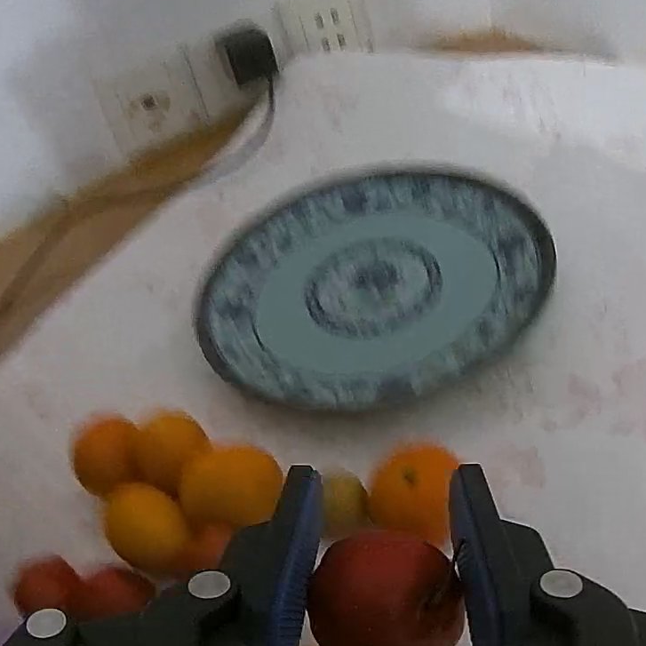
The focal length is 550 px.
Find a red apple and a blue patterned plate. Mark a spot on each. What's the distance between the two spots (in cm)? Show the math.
Red apple: pixel (384, 602), depth ~ 9.3 cm
Blue patterned plate: pixel (379, 287), depth ~ 26.9 cm
Difference in the image plane ~ 7.6 cm
Depth difference = 26.9 - 9.3 = 17.6 cm
Total distance = sqrt(difference in the image plane**2 + depth difference**2) = sqrt(7.6**2 + 17.6**2) = 19.2 cm
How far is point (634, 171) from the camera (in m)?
0.31
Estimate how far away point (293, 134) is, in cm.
40.9
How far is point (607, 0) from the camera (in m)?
0.38
